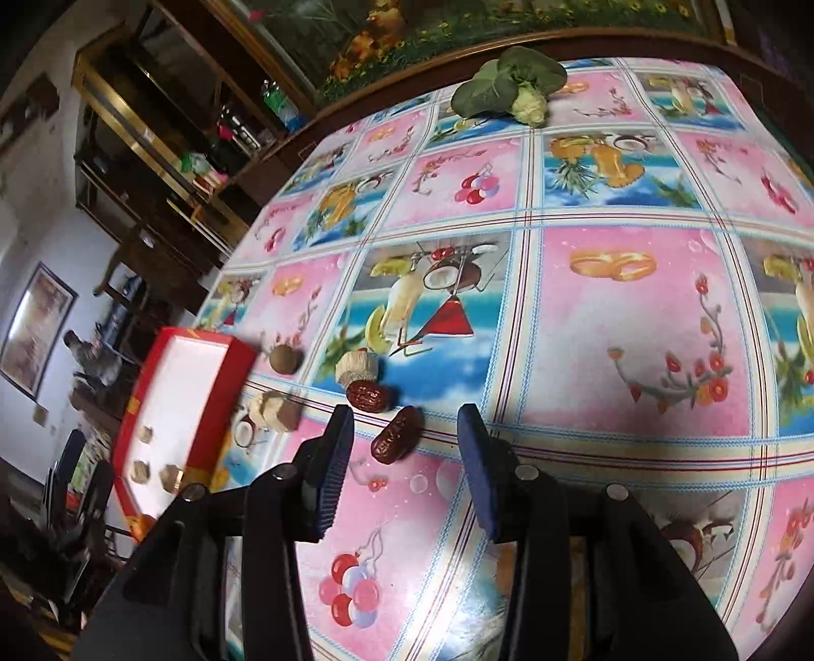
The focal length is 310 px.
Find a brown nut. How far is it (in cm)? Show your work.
Pixel: (400, 437)
Edges: (378, 461), (421, 413)
Size in pixels = √((421 − 378)² + (461 − 413)²) = 64 px
Physical size ≈ 3.3 cm
Depth = focal length × physical size / size in pixels = 310 × 3.3 / 64 = 16.0 cm
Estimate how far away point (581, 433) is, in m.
0.116
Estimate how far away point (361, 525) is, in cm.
14.2
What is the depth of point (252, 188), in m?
1.441
